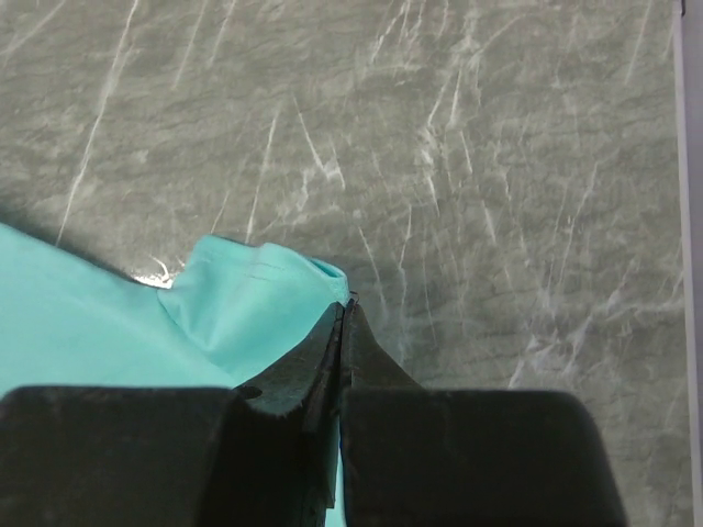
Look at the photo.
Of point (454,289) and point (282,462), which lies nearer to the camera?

point (282,462)

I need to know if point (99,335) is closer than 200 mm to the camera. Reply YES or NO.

NO

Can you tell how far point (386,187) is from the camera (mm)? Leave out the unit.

258

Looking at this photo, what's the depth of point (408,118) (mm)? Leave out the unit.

261

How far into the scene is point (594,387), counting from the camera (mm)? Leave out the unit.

243

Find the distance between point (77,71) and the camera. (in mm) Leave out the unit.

275

